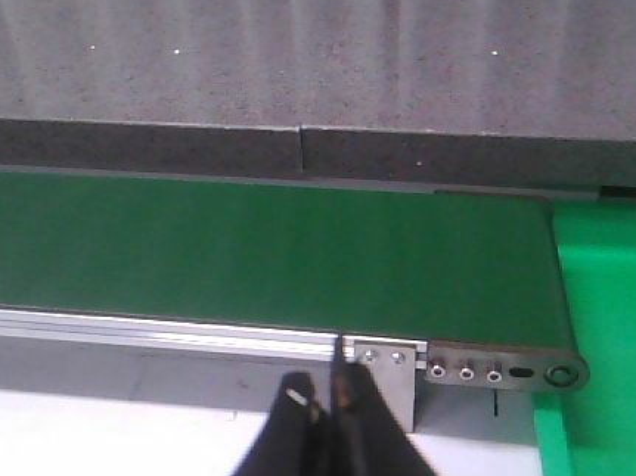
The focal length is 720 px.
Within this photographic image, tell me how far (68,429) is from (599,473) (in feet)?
0.99

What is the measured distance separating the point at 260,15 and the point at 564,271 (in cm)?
42.2

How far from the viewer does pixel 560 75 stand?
23.76 inches

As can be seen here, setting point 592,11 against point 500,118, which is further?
point 592,11

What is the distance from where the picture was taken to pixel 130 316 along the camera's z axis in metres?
0.41

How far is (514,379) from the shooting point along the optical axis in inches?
15.03

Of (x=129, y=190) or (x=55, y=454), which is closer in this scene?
(x=55, y=454)

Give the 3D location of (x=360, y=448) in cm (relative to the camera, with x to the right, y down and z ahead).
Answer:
(0.5, 2.5, 8.8)

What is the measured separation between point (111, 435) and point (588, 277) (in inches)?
13.61

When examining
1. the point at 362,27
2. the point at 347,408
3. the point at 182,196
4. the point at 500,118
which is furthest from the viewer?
the point at 362,27

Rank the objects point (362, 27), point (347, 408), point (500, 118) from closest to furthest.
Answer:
point (347, 408) < point (500, 118) < point (362, 27)

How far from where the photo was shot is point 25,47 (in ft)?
2.32

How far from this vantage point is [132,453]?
41.8 centimetres

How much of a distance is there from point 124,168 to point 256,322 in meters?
0.24

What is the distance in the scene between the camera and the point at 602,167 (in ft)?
1.71

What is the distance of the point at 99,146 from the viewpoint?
574mm

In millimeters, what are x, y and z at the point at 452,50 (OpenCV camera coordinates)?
(122, -171, 661)

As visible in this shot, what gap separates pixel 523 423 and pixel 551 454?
5.2cm

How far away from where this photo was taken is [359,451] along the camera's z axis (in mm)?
87

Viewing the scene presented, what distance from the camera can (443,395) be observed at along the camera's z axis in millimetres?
445

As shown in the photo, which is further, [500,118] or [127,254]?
[500,118]

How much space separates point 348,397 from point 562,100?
513 mm

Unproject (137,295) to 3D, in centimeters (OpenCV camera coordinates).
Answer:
(-10.4, 3.3, 42.2)
